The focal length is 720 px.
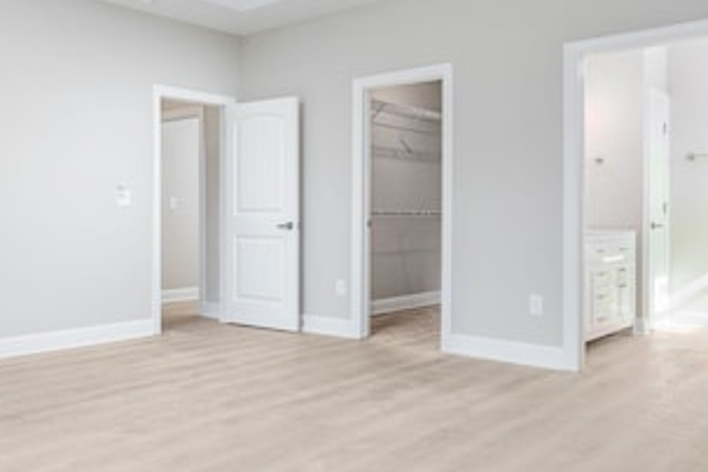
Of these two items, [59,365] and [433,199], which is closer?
[59,365]

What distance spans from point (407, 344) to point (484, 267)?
876 millimetres

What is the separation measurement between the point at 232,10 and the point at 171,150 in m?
2.92

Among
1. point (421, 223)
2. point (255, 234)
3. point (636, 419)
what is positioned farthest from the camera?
point (421, 223)

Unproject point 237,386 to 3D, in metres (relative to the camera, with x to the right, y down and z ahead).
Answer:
(-0.69, 0.87, 4.09)

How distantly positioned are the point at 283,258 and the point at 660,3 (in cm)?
326

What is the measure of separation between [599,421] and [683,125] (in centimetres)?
447

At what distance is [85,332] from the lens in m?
5.15

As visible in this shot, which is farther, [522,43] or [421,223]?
[421,223]

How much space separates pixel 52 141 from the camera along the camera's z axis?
16.2 feet

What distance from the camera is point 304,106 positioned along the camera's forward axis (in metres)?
6.10

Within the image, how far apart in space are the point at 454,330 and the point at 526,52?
1.96 meters

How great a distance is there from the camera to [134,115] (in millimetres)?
5498

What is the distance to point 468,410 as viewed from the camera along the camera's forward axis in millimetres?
3783

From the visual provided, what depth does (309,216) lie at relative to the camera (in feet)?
20.1

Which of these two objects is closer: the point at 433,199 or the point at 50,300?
the point at 50,300

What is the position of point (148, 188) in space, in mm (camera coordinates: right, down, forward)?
(-1677, -388, 5616)

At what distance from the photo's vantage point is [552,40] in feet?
15.9

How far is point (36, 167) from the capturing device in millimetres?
4841

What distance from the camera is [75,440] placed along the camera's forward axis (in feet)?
9.90

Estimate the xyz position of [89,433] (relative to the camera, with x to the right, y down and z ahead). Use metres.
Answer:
(-1.20, 0.90, 3.12)

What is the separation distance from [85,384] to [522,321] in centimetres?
286

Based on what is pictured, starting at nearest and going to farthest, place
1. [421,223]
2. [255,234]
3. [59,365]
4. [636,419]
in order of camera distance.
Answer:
[636,419] < [59,365] < [255,234] < [421,223]
